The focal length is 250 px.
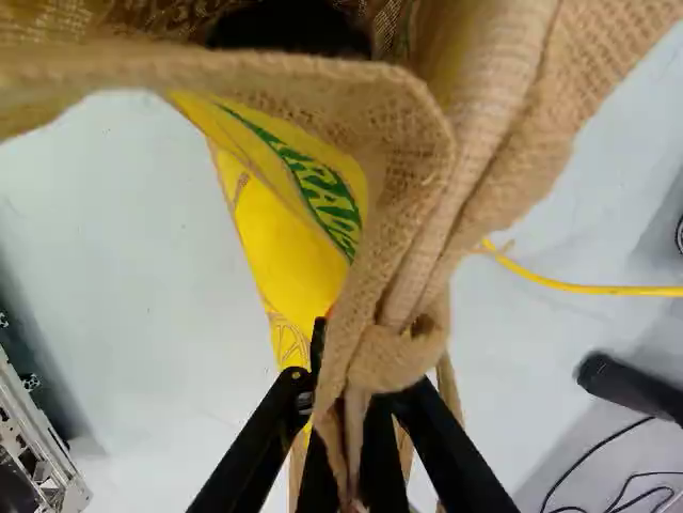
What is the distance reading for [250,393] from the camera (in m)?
0.413

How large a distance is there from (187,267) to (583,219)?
53.7 cm

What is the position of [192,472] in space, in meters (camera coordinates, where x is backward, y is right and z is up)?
(-0.471, -0.302, -0.392)

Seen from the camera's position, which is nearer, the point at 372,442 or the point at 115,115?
the point at 372,442

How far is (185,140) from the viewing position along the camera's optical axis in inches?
11.22

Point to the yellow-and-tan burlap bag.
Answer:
(294,239)

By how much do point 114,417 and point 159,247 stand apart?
0.332 meters

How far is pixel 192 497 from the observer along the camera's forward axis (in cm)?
49.7

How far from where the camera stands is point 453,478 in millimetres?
87

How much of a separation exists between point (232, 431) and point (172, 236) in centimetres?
34.6

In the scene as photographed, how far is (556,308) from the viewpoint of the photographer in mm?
389

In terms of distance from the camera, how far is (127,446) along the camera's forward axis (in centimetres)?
44.1

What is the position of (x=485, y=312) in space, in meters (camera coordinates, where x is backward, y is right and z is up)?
(-0.385, 0.201, -0.071)

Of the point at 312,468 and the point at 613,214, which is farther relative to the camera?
the point at 613,214

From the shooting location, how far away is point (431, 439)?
10.0 centimetres

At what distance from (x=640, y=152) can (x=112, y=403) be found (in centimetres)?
85.7

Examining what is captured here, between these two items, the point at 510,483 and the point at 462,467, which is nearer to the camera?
the point at 462,467

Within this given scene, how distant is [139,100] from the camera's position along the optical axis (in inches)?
10.59
